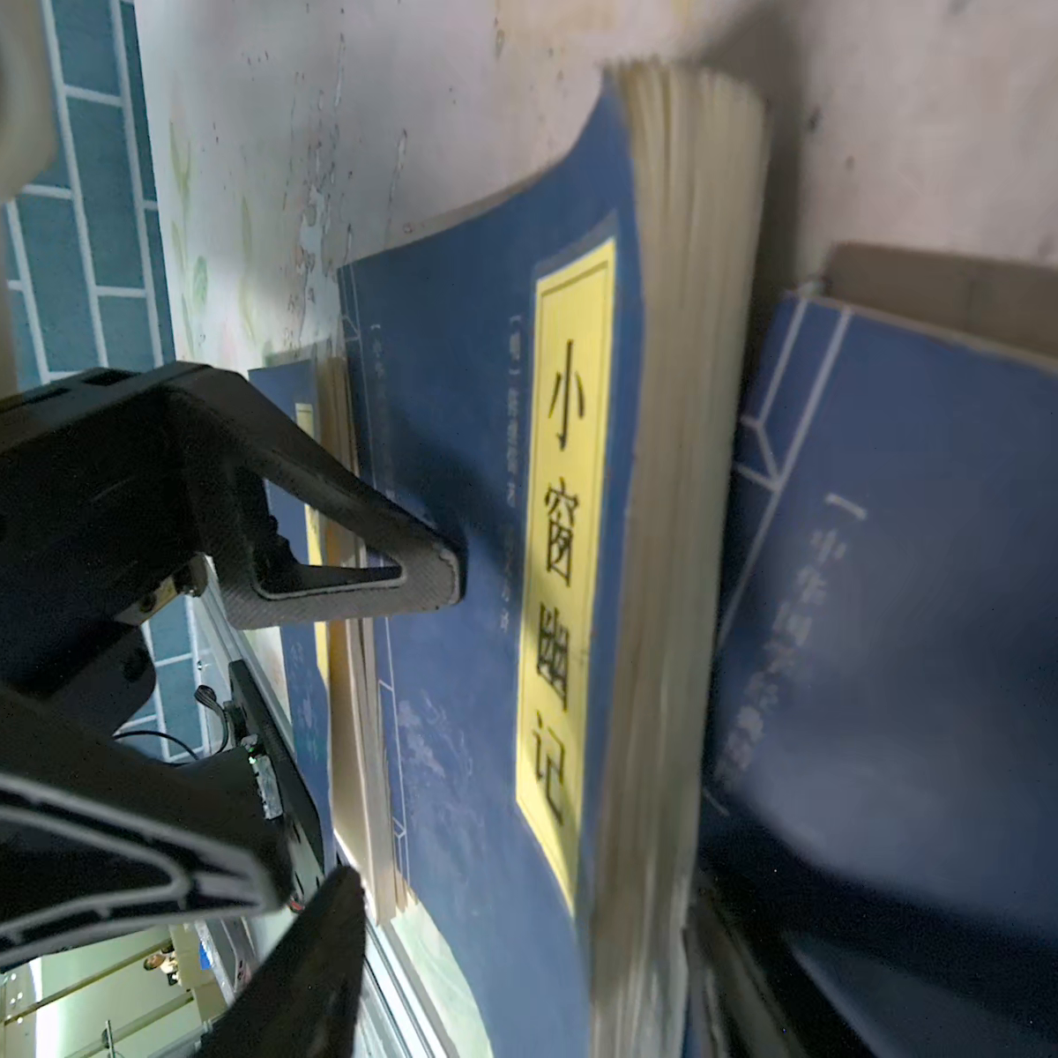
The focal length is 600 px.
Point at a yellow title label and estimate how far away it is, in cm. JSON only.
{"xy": [575, 292], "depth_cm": 8.1}
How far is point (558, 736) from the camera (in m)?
0.097
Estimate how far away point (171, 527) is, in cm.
13.7
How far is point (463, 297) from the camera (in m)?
0.115
